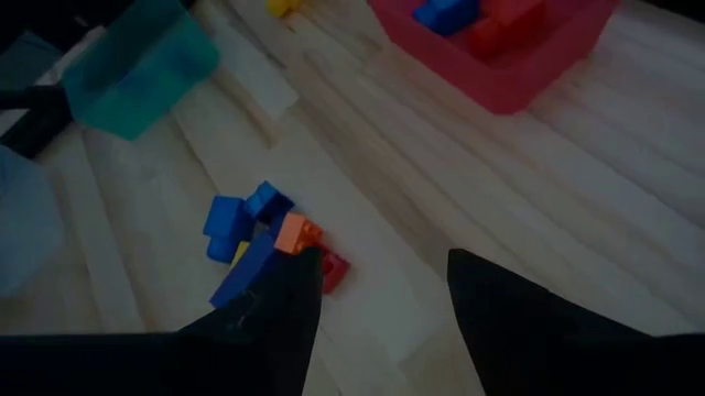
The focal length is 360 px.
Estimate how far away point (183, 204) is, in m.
0.393
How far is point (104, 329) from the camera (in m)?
0.369
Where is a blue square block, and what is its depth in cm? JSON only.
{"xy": [228, 226], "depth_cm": 31.9}
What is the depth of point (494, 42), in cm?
30.3
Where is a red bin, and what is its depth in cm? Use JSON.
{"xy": [502, 80], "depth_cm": 24.4}
